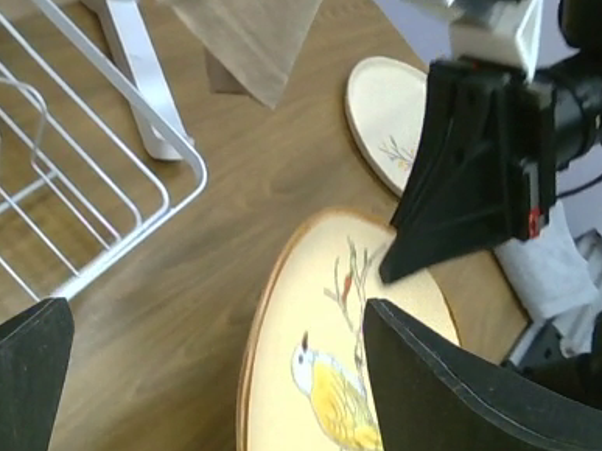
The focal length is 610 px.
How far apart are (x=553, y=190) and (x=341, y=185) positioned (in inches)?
10.28

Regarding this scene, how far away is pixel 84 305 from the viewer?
0.384 metres

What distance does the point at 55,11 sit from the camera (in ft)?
1.100

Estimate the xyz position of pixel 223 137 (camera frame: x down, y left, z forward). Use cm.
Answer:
(-7.7, 6.9, 53.1)

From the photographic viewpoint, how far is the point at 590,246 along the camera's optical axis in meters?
0.824

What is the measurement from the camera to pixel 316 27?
70.1cm

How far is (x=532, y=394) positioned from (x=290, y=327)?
0.697ft

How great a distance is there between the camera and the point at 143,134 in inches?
18.53

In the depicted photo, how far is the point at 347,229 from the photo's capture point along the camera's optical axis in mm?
335

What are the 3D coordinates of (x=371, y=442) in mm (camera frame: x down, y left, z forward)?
(116, -37, 328)

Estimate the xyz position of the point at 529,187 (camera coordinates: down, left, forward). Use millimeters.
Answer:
(-21, -124, 347)

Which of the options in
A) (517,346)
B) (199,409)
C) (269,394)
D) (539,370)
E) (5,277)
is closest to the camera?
(269,394)

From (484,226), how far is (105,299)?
9.60 inches

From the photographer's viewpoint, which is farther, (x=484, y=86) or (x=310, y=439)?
(x=484, y=86)

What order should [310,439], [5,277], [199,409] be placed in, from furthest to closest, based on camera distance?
[199,409]
[5,277]
[310,439]

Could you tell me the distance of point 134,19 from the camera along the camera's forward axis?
50.7 cm

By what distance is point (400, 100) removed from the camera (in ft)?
2.351

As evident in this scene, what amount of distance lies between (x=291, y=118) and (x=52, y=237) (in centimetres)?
28.1

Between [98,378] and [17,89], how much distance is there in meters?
0.221

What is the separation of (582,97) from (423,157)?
0.304ft

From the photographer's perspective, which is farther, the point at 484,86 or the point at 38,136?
the point at 38,136

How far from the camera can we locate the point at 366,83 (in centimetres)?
69.2

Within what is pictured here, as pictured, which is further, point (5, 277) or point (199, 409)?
point (199, 409)
